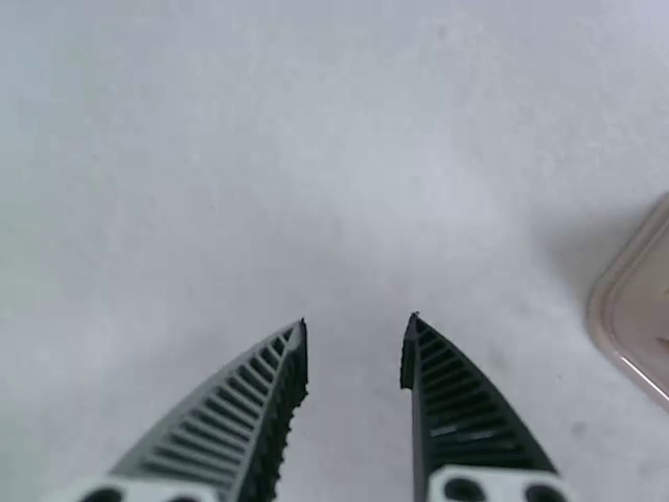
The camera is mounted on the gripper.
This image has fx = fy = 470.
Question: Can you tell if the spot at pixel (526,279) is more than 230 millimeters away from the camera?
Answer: No

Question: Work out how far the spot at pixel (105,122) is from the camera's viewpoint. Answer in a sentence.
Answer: The camera sees the spot at pixel (105,122) at a depth of 176 millimeters.

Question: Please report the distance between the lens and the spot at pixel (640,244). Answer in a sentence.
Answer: Seen from the camera, the spot at pixel (640,244) lies at a depth of 171 millimeters.

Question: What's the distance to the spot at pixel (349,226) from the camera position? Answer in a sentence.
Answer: By my estimate, the spot at pixel (349,226) is 170 millimeters from the camera.

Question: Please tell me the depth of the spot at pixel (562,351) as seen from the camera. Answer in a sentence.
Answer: The photo places the spot at pixel (562,351) at a depth of 172 millimeters.

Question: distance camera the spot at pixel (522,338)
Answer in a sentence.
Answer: The z-distance from the camera to the spot at pixel (522,338) is 172 millimeters.

